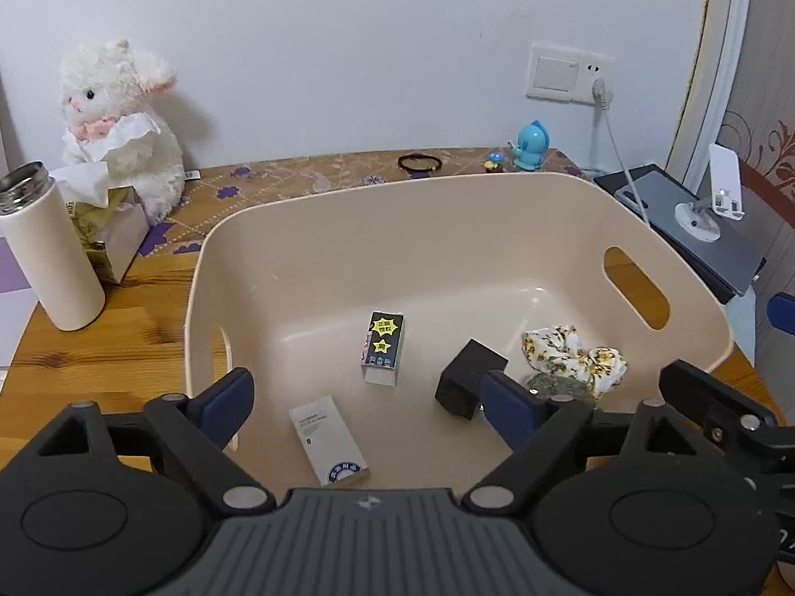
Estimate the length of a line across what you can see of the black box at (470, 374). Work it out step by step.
Actual size ~ 5.3 cm
Opposite edges: (446, 411), (488, 348)
Apparent size = sqrt((488 - 446)**2 + (411 - 348)**2) = 76 px
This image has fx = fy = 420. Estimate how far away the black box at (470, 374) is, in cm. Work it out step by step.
Distance from the camera = focal length * actual size / apparent size = 420 * 5.3 / 76 = 29.3 cm
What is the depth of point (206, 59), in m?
0.468
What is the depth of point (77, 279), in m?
0.316
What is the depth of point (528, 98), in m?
0.588
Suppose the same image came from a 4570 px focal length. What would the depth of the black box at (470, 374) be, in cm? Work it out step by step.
Distance from the camera = focal length * actual size / apparent size = 4570 * 5.3 / 76 = 318.7 cm
